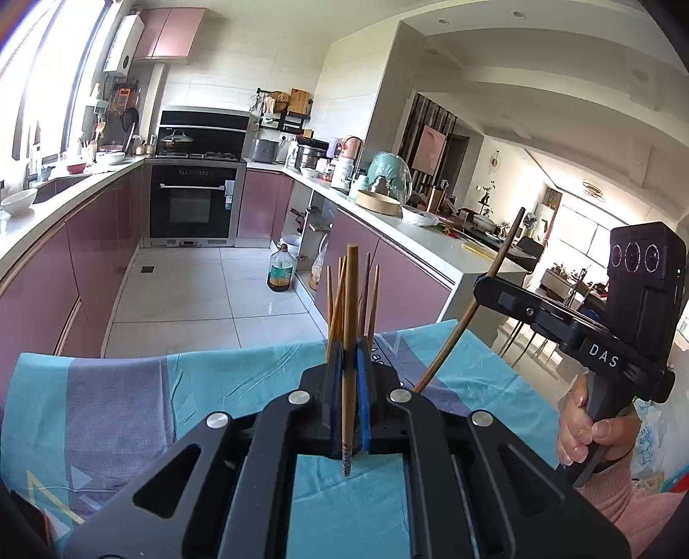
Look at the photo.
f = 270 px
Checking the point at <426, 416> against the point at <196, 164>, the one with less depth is the point at <426, 416>.
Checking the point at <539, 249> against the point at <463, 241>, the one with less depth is the point at <463, 241>.
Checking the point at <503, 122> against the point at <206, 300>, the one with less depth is the point at <206, 300>.
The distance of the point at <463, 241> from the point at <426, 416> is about 1.3 meters.
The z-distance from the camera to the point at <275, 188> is 2.2 meters.
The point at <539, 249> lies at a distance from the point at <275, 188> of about 3.0 meters.
